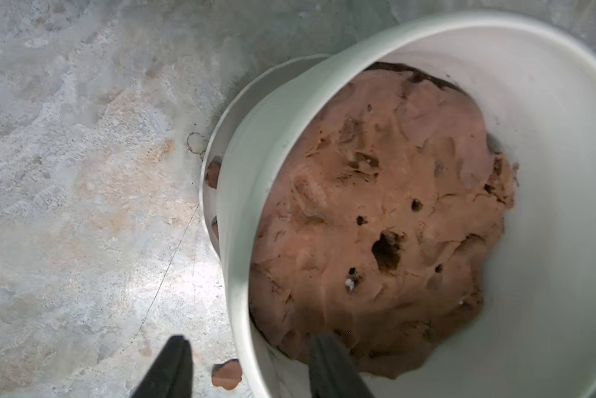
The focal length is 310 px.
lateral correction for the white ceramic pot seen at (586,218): Right.
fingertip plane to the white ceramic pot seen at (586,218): 2.8 in.
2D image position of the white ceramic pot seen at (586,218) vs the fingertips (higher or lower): Higher.
